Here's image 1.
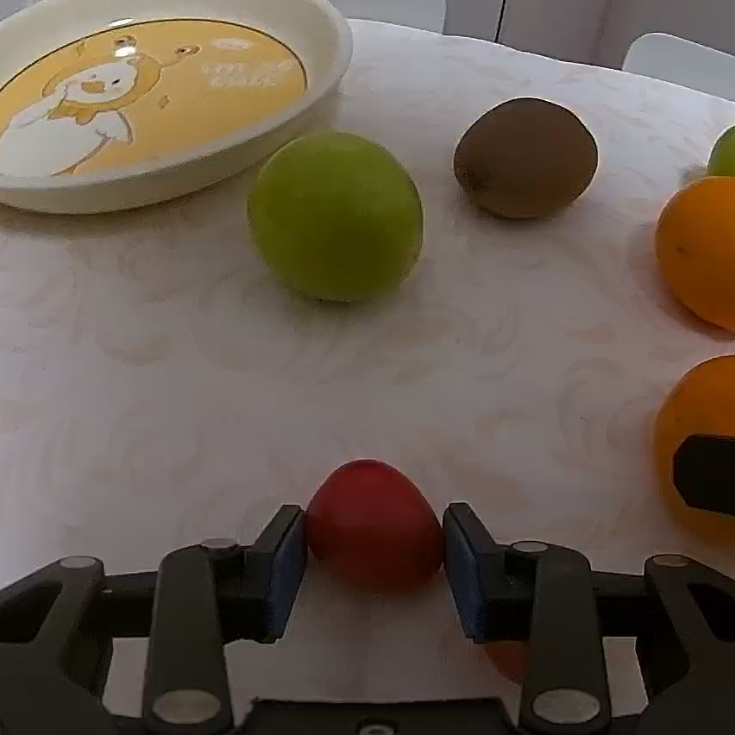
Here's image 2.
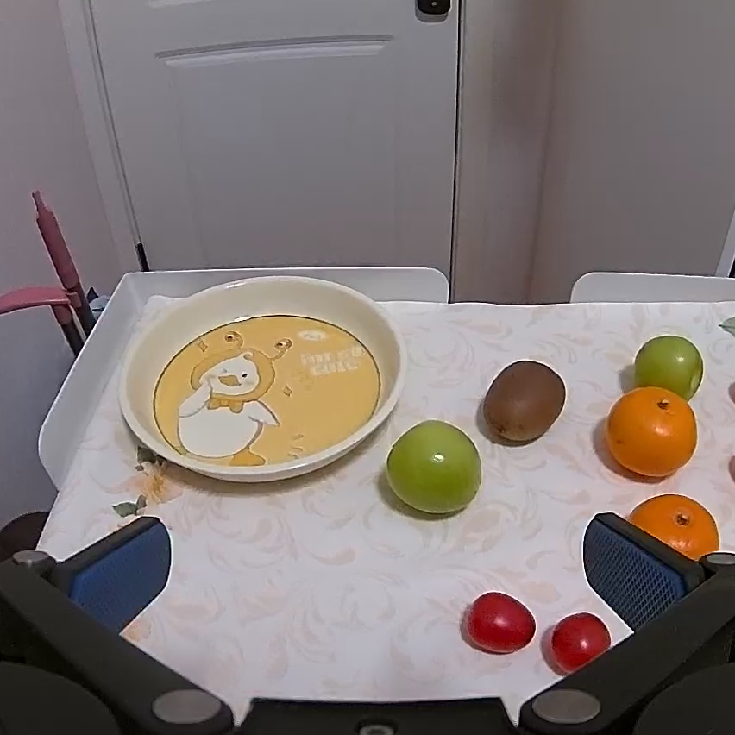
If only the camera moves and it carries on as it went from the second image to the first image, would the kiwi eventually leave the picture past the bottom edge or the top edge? the top edge
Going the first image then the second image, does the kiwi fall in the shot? yes
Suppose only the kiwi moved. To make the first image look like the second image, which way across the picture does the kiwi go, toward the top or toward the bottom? toward the bottom
